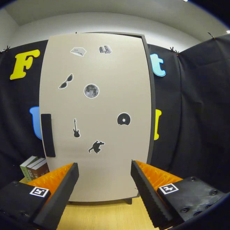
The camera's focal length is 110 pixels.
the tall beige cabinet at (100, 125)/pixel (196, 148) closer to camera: the tall beige cabinet at (100, 125)
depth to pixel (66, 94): 283 mm
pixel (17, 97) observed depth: 658 mm
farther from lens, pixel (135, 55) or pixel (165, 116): pixel (165, 116)
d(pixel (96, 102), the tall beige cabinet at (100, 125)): 73 mm
